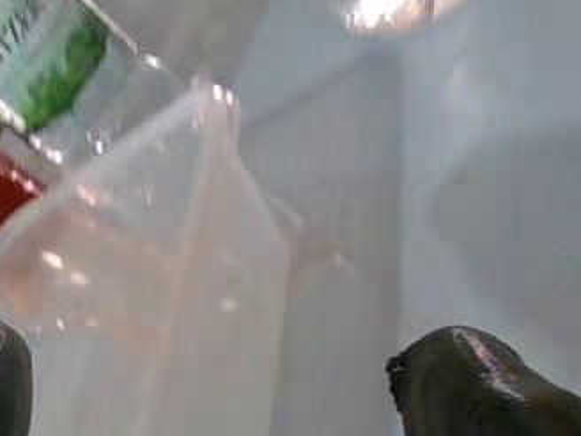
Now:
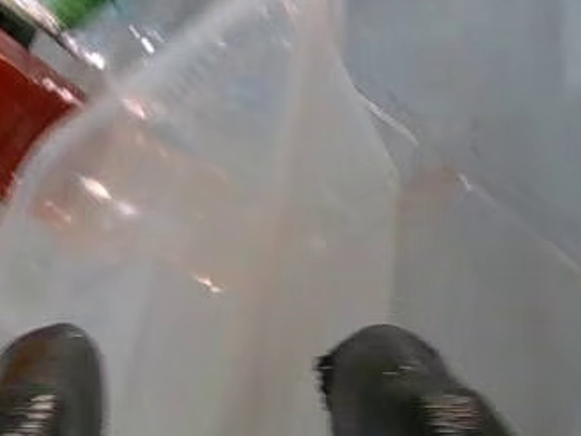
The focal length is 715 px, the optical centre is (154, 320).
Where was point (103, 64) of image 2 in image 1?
[61, 160]
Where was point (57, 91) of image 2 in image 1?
[21, 181]
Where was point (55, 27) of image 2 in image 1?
[23, 129]
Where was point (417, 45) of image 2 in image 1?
[307, 155]
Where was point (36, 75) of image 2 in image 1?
[3, 167]
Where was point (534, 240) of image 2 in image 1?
[379, 298]
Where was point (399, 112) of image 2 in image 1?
[293, 205]
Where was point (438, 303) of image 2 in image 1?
[314, 347]
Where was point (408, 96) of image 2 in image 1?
[300, 193]
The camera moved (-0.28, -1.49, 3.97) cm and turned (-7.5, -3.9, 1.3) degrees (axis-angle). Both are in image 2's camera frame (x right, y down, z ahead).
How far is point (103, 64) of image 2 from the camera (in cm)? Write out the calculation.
Match in image 1: (61, 160)
Lens distortion: small
Without the rotation = (61, 160) rotated by (7.5, 3.9, -1.3) degrees = (103, 61)
Parallax in y = 61 − 64 = -3 px, too small to triangulate
Depth ≈ 23.9 cm
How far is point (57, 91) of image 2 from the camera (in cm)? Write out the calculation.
Match in image 1: (21, 181)
Lens distortion: small
Without the rotation = (21, 181) rotated by (7.5, 3.9, -1.3) degrees = (63, 85)
Parallax in x = 63 − 57 = 6 px, too small to triangulate
Depth ≈ 30.1 cm
